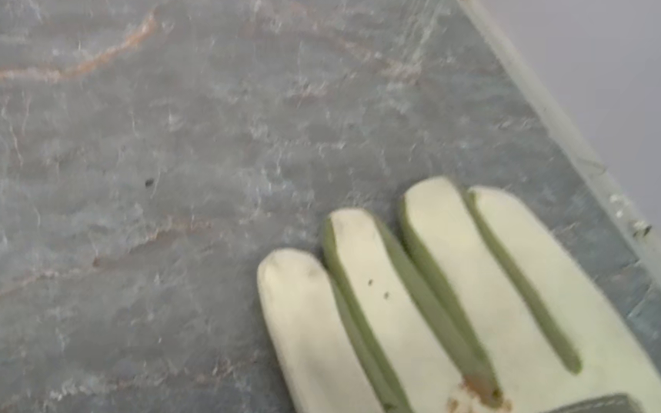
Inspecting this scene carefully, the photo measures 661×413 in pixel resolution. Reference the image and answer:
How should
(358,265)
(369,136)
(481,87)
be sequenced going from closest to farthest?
(358,265) → (369,136) → (481,87)

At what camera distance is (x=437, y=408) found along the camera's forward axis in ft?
0.664

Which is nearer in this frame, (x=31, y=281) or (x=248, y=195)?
(x=31, y=281)

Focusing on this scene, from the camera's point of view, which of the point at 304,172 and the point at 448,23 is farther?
the point at 448,23

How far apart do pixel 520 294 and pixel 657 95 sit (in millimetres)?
194

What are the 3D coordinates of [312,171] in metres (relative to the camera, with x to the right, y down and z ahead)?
(-0.011, -0.017, 0.268)

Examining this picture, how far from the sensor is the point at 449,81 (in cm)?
34.6

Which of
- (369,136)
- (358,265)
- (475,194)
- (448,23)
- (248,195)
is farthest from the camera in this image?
(448,23)

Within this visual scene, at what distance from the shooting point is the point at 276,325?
0.197 metres

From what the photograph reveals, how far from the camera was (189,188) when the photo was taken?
23.9 cm

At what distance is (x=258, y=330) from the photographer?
0.206m

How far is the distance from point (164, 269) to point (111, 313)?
28 mm

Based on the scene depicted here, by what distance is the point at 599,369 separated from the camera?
232 mm

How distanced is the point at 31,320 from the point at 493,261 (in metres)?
0.190

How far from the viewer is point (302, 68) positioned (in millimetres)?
318

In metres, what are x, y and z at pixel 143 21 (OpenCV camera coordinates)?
(-0.118, -0.111, 0.308)

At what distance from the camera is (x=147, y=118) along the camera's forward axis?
0.845 ft

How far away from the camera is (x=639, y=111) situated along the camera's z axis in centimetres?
37.4

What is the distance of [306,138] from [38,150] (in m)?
0.139

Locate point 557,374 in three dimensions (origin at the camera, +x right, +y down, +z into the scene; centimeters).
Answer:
(7.8, 5.7, 22.5)

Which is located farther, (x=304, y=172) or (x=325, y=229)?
(x=304, y=172)

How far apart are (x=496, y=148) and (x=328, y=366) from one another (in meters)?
0.172

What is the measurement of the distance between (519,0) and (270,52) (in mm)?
223
